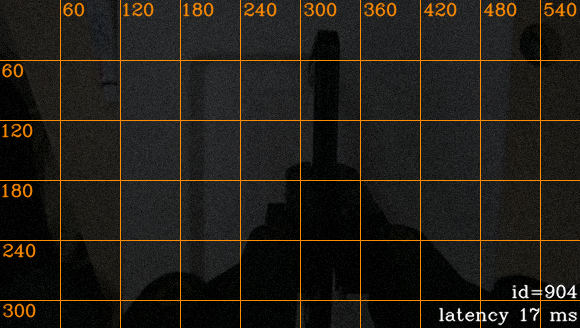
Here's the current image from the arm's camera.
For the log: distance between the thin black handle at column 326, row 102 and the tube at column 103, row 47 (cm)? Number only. 28.2
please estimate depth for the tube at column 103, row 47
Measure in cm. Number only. 27.7
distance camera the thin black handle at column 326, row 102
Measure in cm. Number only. 8.6
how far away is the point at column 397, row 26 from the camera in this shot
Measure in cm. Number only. 12.9
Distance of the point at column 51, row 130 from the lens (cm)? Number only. 28.8
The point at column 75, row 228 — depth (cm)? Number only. 36.6
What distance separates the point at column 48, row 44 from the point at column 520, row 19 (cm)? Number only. 49.3
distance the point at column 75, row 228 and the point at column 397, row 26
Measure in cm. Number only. 41.6
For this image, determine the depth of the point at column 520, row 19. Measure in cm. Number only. 32.3
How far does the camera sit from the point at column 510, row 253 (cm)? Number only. 31.1
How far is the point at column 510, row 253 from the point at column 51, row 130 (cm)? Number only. 48.3
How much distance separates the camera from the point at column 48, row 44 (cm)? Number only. 29.2
